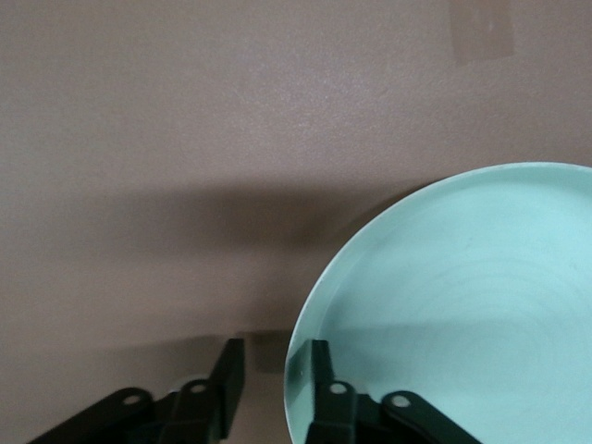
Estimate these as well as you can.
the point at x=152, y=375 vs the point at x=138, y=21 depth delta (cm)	2.7
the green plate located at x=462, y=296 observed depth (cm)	15.2
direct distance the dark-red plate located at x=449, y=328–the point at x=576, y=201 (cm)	no dark-red plate in view
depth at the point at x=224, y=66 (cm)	13.8
